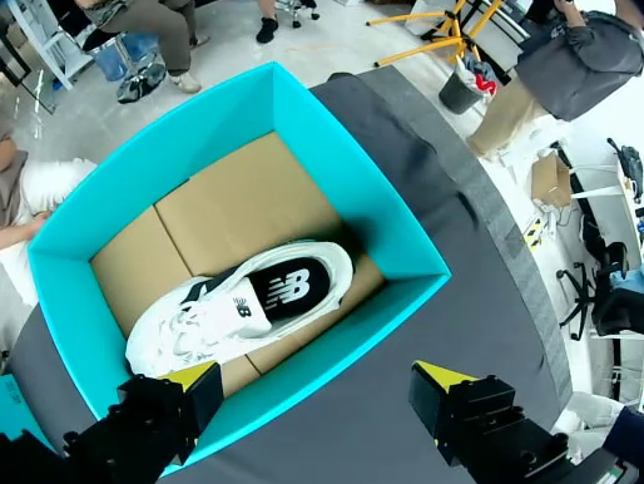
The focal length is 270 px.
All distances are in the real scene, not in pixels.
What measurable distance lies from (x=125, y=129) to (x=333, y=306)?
64.32 inches

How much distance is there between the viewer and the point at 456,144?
44.0 cm

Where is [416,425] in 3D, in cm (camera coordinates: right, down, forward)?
(15.3, 28.5, 32.1)

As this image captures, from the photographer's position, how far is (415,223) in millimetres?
230

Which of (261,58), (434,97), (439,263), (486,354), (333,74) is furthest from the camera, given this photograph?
(434,97)

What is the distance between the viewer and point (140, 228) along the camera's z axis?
1.020ft

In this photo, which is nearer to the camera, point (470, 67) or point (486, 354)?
point (486, 354)

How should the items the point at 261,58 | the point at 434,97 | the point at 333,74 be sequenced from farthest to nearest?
the point at 434,97, the point at 261,58, the point at 333,74

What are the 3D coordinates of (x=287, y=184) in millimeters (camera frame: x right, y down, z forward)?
(-47, -80, 359)

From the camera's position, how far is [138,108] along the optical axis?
45.92 inches

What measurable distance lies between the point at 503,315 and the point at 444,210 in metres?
0.223

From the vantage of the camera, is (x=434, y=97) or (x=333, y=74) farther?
(x=434, y=97)

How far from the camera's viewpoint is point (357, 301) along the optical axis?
1.110ft

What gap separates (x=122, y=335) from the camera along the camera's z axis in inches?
10.81

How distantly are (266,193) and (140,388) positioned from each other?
31.4 centimetres

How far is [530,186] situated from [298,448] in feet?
6.974

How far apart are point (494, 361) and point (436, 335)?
15.4 centimetres

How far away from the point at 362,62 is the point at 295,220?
1.639 m

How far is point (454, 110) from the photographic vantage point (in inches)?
57.49

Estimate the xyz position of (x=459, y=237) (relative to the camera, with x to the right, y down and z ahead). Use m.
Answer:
(0.226, -0.012, 0.393)

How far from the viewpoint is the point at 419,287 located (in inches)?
9.55

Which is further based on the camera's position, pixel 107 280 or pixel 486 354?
pixel 486 354

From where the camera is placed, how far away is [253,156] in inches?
14.13
